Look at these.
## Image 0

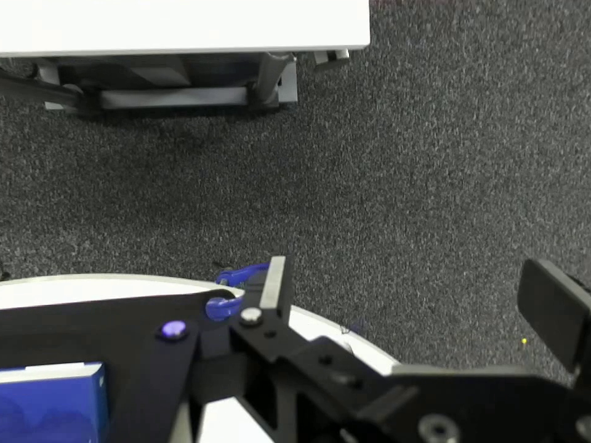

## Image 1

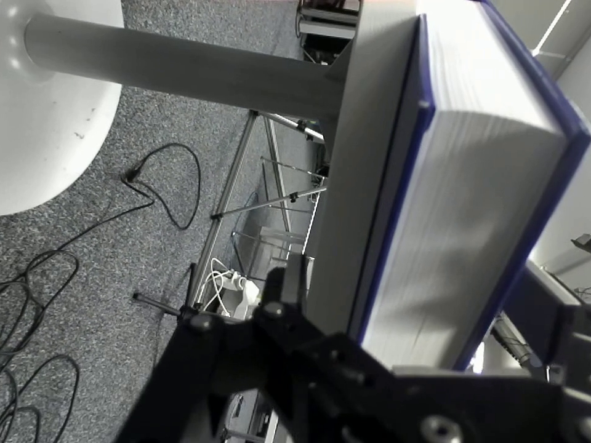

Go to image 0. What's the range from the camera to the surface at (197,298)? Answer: 0.51 m
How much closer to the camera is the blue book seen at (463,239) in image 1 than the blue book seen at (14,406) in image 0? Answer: 0.37 m
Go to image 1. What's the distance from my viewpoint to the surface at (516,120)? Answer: 0.11 m
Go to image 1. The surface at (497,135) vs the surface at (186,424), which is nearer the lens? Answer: the surface at (186,424)
